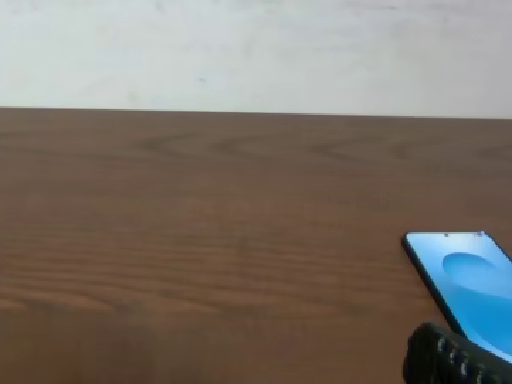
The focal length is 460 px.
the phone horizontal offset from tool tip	right by 21.2cm
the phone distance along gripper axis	17.5cm
